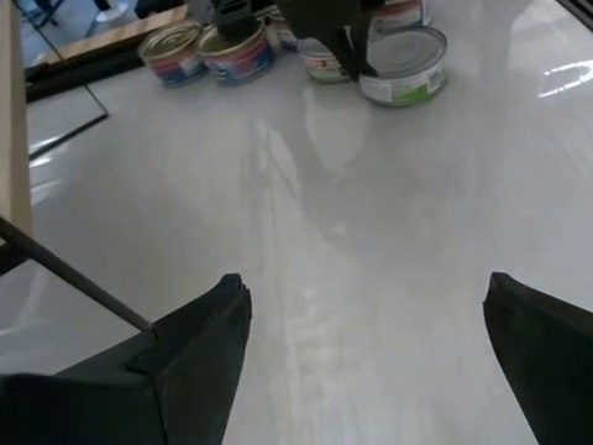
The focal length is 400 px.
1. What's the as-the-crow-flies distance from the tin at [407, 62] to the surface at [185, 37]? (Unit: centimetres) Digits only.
28.8
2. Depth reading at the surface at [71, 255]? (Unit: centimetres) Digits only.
38.2
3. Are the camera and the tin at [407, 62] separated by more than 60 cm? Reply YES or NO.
NO
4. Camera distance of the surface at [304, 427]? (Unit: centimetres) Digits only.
22.3
